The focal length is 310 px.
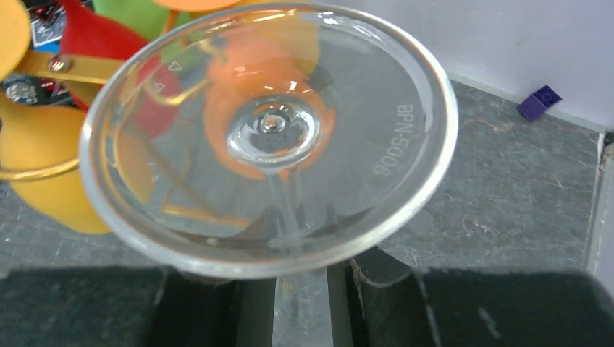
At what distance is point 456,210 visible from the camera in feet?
1.45

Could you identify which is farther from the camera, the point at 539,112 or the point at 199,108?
the point at 539,112

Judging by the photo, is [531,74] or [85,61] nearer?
[85,61]

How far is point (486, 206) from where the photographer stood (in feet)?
1.46

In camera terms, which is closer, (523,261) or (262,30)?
(262,30)

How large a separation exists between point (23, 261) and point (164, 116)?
0.47m

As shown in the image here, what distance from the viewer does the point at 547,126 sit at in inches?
19.26

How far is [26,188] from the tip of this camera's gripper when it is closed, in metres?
0.18

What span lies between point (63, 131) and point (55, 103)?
361 mm

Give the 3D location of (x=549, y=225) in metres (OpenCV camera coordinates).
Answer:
(0.339, 0.071, 0.431)

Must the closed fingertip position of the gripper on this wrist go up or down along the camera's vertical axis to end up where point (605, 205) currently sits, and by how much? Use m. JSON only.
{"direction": "down", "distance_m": 0.027}

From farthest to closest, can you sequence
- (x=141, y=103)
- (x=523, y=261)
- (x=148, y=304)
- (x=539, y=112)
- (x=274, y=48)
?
(x=539, y=112) → (x=523, y=261) → (x=274, y=48) → (x=141, y=103) → (x=148, y=304)

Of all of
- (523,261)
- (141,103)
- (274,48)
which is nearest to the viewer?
(141,103)

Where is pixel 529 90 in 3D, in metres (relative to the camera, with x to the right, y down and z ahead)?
(0.366, -0.138, 0.507)

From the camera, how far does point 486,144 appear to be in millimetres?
480

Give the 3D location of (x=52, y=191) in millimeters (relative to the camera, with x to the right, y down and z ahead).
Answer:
(-164, 11, 201)

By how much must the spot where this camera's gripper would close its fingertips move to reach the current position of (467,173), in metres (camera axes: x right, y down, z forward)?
(0.242, -0.018, 0.313)

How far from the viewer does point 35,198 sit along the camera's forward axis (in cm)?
20.3

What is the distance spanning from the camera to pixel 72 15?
207mm

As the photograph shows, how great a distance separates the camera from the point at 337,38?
142 mm

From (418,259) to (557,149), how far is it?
0.935 feet

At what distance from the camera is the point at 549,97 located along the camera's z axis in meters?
0.47

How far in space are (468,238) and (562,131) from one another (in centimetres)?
24.3

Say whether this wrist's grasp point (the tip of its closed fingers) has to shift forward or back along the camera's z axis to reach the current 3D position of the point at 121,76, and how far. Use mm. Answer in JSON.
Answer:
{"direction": "back", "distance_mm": 25}

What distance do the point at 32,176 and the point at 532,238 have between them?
540mm

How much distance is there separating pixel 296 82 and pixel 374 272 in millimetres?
104

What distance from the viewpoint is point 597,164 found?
0.46 meters
